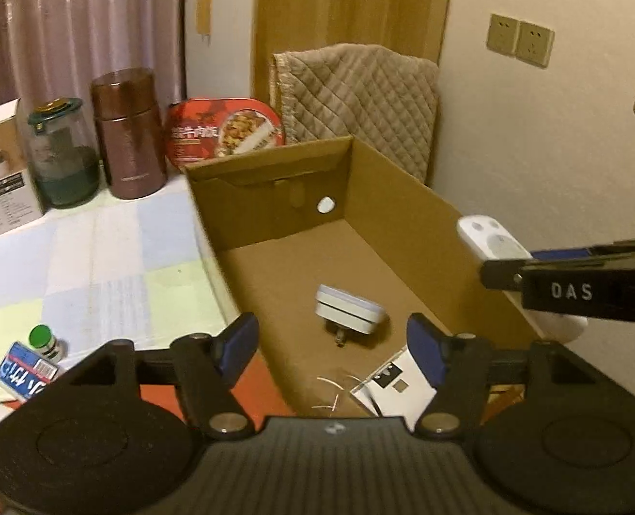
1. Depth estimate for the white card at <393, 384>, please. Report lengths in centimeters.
31 cm
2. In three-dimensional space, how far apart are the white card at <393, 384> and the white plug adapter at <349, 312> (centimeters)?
8 cm
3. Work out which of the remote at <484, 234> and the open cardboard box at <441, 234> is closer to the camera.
the remote
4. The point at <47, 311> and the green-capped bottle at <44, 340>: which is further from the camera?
the point at <47, 311>
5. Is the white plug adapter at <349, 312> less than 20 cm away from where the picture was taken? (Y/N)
N
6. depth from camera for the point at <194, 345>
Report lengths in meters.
0.10 m
